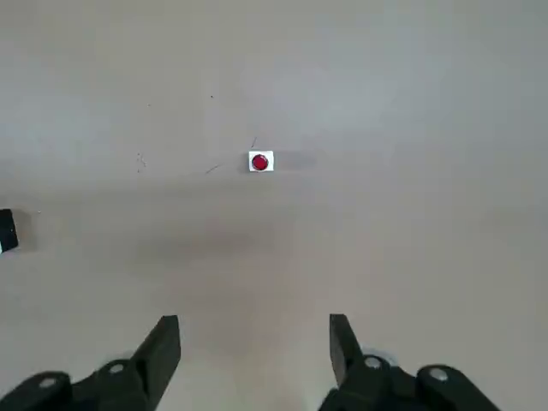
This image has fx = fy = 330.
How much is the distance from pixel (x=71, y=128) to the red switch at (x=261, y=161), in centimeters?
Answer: Estimated: 33.3 centimeters.
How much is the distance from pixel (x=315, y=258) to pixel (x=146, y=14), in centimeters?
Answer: Estimated: 47.8 centimeters.
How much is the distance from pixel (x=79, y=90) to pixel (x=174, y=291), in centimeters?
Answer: Estimated: 37.5 centimeters.
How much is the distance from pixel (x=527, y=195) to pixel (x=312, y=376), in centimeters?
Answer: Estimated: 50.0 centimeters.
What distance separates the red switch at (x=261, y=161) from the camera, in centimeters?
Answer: Roughly 47.4 centimeters.
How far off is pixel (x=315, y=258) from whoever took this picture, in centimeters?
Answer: I'd say 58.5 centimeters.
